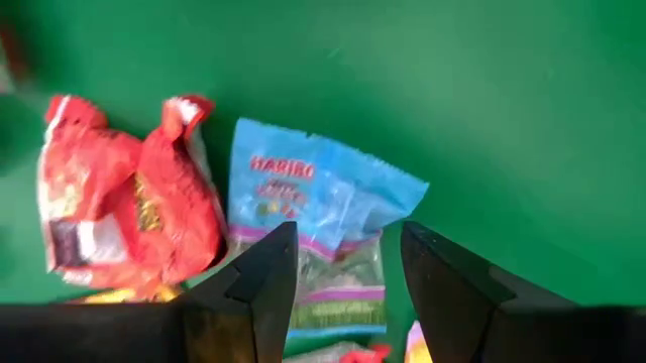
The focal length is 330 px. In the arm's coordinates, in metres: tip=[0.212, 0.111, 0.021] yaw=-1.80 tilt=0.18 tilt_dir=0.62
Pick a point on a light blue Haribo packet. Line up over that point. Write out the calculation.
Light blue Haribo packet: at (318, 218)
Spot straight below the gripper: (356, 217)
Error right in the image ≈ -0.014 m
Error up in the image ≈ 0.000 m
Image right, in the arm's axes = (cos(yaw), sin(yaw)) = (cos(-1.80), sin(-1.80)) = (-0.227, -0.974)
Image up, in the arm's axes = (-sin(yaw), cos(yaw)) = (0.974, -0.227)
Move = error right × image right + error up × image up = -0.014 × (-0.227, -0.974) + 0.000 × (0.974, -0.227) = (0.003, 0.014) m
New position = tip + move = (0.212, 0.111) + (0.003, 0.014) = (0.215, 0.125) m
Length of the move = √(0.003² + 0.014²) = 0.014 m
Lined up already (within 0.02 m)? 0.014 < 0.02, so yes
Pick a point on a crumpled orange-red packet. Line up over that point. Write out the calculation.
Crumpled orange-red packet: at (126, 202)
Spot straight below the gripper: (356, 217)
Error right in the image ≈ -0.090 m
Error up in the image ≈ 0.005 m
Image right, in the arm's axes = (cos(yaw), sin(yaw)) = (cos(-1.80), sin(-1.80)) = (-0.227, -0.974)
Image up, in the arm's axes = (-sin(yaw), cos(yaw)) = (0.974, -0.227)
Move = error right × image right + error up × image up = -0.090 × (-0.227, -0.974) + 0.005 × (0.974, -0.227) = (0.025, 0.087) m
New position = tip + move = (0.212, 0.111) + (0.025, 0.087) = (0.237, 0.198) m
Length of the move = √(0.025² + 0.087²) = 0.091 m
Lined up already (within 0.02 m)? 0.091 ≥ 0.02, so no
